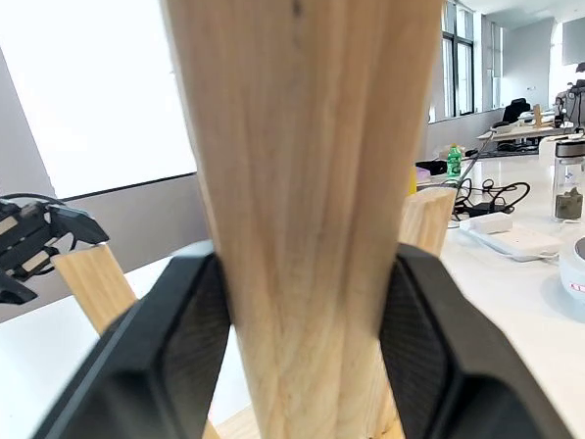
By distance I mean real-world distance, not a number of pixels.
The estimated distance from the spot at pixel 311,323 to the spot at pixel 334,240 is 1.0in.
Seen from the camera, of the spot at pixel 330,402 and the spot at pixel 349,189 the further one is the spot at pixel 330,402.
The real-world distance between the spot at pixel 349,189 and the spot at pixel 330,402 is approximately 2.8in.
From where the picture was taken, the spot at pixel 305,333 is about 3.1in away.
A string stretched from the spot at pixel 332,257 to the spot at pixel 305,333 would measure 1.0in.
